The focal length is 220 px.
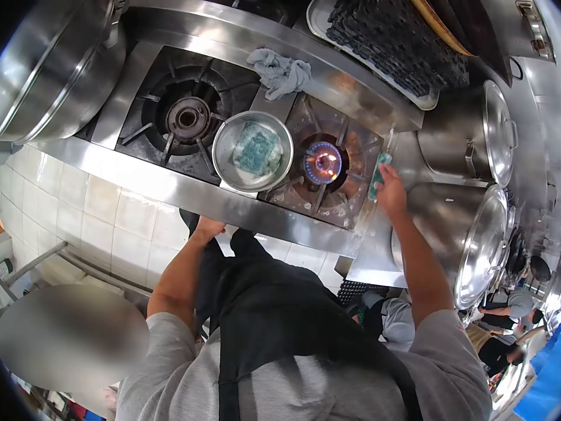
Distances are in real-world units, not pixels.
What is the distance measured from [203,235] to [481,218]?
72.1cm

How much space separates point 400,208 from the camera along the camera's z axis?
1.616 ft

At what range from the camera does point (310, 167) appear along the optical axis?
1.959ft

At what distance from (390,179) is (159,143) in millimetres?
601

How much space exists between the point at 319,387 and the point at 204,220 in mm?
523

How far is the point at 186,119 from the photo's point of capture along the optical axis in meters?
0.497

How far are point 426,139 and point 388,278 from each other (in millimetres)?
537

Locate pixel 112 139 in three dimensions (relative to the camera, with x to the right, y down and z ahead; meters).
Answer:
(-0.434, -0.177, 0.402)

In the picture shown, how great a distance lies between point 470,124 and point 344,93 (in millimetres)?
390

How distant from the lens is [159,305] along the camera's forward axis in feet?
1.034

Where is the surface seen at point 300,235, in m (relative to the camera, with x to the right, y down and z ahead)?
(0.055, 0.067, 0.579)

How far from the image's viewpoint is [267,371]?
0.186 metres

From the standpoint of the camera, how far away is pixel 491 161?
363 mm

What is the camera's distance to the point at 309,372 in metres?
0.184

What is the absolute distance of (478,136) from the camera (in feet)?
1.254

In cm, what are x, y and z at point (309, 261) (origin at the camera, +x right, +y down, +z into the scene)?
(19.4, 34.9, 143.6)

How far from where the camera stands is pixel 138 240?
1143 mm

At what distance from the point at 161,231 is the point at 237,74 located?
3.488ft
